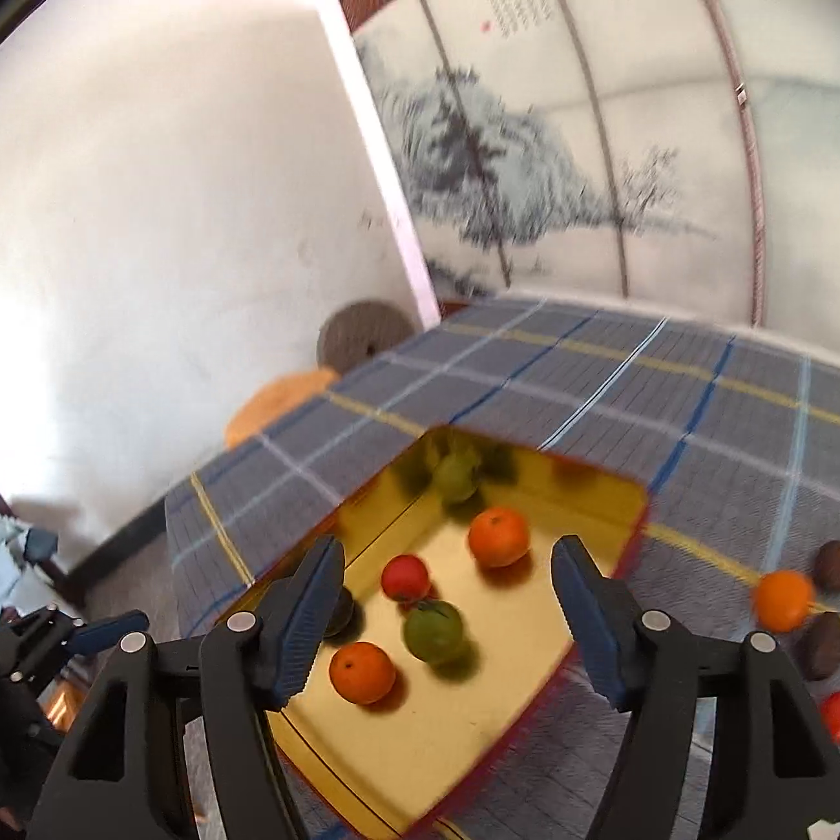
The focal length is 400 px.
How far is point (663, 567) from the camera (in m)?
0.215
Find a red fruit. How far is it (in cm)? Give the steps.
Pixel: (404, 579)
Endpoints: (380, 578), (430, 578)
Size in pixels = 430 - 380 = 50 px
Actual size ≈ 3.1 cm
Depth = focal length × actual size / size in pixels = 400 × 3.1 / 50 = 24.8 cm
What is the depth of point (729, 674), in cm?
5.0
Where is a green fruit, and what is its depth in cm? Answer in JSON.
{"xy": [433, 631], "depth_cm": 19.2}
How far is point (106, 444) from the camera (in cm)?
119.4
